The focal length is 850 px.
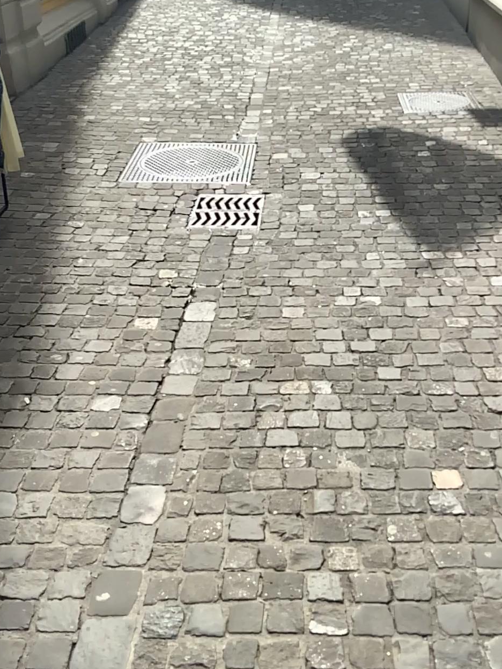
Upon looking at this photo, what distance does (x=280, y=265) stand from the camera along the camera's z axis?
392cm

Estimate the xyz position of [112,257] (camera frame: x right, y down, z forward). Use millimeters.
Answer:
(-652, -364, 4036)

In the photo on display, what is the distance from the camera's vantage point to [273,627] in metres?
2.02

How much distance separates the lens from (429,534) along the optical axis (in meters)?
2.28

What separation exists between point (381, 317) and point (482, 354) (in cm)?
46

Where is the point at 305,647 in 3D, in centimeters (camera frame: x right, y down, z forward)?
(12, 70, 197)

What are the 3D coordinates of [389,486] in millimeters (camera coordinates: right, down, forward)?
(400, 437, 2469)

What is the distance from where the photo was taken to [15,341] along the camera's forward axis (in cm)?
330

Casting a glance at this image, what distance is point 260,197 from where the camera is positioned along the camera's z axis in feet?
15.4

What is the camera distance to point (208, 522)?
2.36m

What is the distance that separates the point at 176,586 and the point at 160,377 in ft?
3.39

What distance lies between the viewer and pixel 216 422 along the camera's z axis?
2809mm

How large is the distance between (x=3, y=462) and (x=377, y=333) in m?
1.45

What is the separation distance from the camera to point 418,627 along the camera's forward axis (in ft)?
6.57

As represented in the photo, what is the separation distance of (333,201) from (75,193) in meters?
1.43

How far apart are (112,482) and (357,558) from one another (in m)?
0.76

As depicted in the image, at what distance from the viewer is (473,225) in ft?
14.1
